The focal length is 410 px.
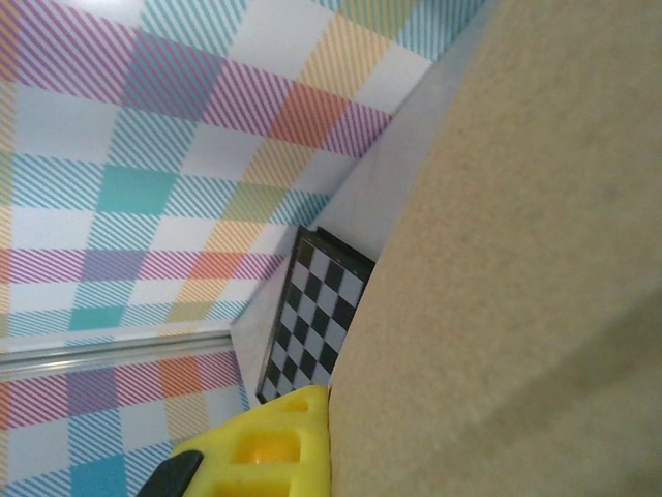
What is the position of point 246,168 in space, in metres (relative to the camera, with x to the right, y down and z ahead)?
(-0.112, -0.115, 0.572)

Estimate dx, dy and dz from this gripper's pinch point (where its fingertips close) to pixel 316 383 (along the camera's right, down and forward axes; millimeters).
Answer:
(-18, 175, 547)

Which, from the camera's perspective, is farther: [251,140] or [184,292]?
[184,292]

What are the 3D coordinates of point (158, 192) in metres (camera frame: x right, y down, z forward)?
(-0.227, -0.079, 0.550)

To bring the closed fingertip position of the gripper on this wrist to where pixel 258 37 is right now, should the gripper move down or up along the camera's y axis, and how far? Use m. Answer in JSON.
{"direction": "up", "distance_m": 0.255}

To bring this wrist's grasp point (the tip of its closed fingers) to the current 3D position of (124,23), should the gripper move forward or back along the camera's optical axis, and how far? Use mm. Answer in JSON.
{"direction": "forward", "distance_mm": 271}

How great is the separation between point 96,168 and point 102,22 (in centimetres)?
18.0

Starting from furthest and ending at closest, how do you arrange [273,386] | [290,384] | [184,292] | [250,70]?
[184,292]
[273,386]
[290,384]
[250,70]

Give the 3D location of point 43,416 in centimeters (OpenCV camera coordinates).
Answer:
(-51.9, 30.7, 74.0)

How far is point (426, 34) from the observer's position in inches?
19.07

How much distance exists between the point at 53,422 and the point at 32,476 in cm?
8.7

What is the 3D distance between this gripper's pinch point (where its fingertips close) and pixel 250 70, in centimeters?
43.3

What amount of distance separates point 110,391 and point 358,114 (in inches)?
28.63

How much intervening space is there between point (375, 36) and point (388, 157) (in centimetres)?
16.7

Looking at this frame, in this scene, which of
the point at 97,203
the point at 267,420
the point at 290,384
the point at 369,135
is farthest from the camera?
the point at 290,384

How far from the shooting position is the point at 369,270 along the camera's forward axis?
0.56m

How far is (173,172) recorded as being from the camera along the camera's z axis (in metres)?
0.53

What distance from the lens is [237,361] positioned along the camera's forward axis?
100.8cm

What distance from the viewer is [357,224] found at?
63.3 cm

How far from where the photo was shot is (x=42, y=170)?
0.46 metres

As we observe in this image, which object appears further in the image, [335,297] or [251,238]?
[251,238]

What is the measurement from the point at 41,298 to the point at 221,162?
38.8cm

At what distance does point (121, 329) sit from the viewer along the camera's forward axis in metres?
0.82

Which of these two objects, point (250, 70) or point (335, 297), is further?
point (335, 297)

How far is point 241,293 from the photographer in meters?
0.87

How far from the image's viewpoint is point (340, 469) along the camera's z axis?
60 mm

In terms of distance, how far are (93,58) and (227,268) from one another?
1.483 ft
